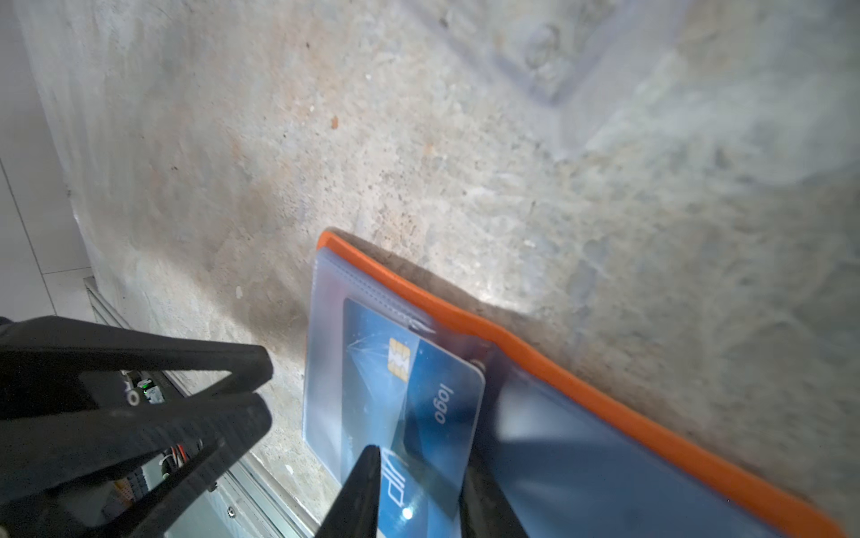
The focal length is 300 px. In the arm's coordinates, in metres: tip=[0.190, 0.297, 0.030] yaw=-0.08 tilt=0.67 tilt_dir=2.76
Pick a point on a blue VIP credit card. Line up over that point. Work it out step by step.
Blue VIP credit card: at (413, 391)
Spot straight below the gripper: (414, 459)
Error right in the picture: about -0.002 m
Error up in the picture: about 0.021 m
Picture right, in the arm's axes = (cos(yaw), sin(yaw)) = (cos(-0.08), sin(-0.08)) = (0.997, -0.080)
Picture up, in the arm's axes = (-sin(yaw), cos(yaw)) = (0.080, 0.997)
Move = error right * picture right + error up * picture up = -0.002 * (0.997, -0.080) + 0.021 * (0.080, 0.997) = (0.000, 0.021) m
New position = tip + move = (0.190, 0.297) + (0.000, 0.021) = (0.190, 0.318) m
Distance to move = sqrt(0.000^2 + 0.021^2) = 0.021 m
Lined up before moving (within 0.02 m)? 0.021 >= 0.02, so no
